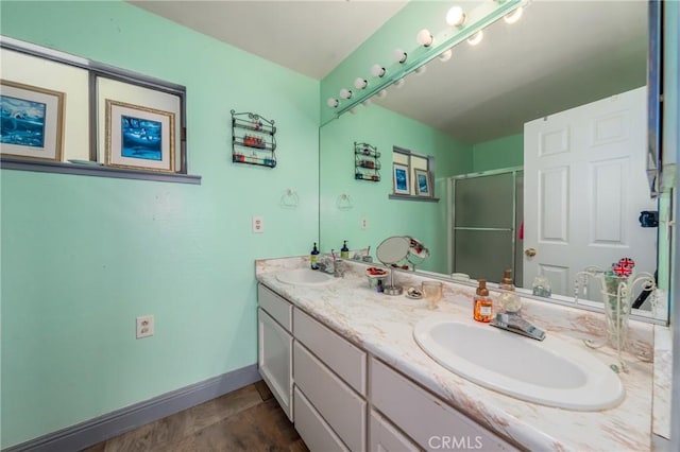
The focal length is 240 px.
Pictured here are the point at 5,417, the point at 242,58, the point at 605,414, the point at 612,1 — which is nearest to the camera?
the point at 605,414

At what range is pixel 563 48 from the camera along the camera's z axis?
914 millimetres

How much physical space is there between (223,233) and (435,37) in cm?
163

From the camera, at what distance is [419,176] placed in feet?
4.55

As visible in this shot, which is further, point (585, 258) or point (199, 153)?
point (199, 153)

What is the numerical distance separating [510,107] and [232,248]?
1.70 meters

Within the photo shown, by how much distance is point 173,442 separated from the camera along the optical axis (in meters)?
1.25

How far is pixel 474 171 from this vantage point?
1151 mm

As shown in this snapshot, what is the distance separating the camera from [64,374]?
1.20 meters

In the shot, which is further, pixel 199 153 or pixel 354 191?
pixel 354 191

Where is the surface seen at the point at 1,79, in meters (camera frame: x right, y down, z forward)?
(-1.52, -0.66, 1.10)

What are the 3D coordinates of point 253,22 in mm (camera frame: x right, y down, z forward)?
(-512, -1204, 1447)

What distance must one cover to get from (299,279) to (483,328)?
1219mm

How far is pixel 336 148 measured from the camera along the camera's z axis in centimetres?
193

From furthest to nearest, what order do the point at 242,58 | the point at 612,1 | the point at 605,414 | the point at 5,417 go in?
1. the point at 242,58
2. the point at 5,417
3. the point at 612,1
4. the point at 605,414

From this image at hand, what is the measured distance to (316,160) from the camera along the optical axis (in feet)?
6.66

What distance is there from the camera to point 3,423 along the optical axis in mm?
1086

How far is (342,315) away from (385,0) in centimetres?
162

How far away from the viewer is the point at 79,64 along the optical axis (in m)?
1.24

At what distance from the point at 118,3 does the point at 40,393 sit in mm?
1989

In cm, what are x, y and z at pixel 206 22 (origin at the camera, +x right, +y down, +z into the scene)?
(-79, -120, 145)

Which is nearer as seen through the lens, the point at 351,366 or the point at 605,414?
the point at 605,414

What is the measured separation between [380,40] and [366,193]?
37.0 inches
